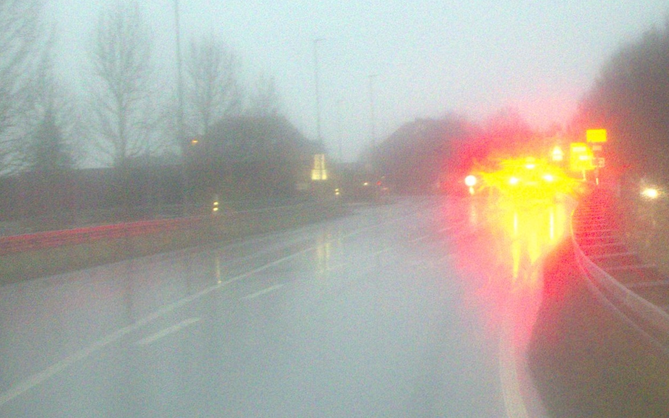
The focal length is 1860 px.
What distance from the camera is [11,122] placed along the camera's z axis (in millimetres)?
41950

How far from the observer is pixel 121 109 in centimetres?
5640

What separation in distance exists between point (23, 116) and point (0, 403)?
98.4 ft

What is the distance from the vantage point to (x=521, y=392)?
43.3ft

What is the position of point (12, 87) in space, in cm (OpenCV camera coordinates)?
(-721, -271, 4157)

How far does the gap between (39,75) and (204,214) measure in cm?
1211

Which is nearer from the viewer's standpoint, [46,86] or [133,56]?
[46,86]

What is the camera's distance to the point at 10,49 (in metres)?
41.3

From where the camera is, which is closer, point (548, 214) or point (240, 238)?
point (240, 238)

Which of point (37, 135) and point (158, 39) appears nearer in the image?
point (37, 135)

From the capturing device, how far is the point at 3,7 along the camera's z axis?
40978 mm

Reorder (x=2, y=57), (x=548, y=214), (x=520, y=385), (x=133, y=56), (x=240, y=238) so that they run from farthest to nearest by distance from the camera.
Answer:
(x=548, y=214), (x=133, y=56), (x=240, y=238), (x=2, y=57), (x=520, y=385)

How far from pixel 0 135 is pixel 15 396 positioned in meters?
29.4

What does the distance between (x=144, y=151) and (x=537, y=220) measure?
22.7 meters

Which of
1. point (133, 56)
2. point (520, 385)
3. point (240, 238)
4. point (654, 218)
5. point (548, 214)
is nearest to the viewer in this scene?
point (654, 218)

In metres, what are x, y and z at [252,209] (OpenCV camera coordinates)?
(-2.34, 0.00, 52.76)

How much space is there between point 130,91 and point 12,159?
49.9ft

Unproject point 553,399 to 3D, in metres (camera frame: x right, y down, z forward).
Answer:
(1.48, 1.28, 12.56)

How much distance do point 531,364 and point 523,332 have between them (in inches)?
117

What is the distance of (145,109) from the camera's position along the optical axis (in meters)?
56.3

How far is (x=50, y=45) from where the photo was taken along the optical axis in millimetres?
41190

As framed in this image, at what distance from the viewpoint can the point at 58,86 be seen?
138 feet

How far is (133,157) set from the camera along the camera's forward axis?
5637 cm
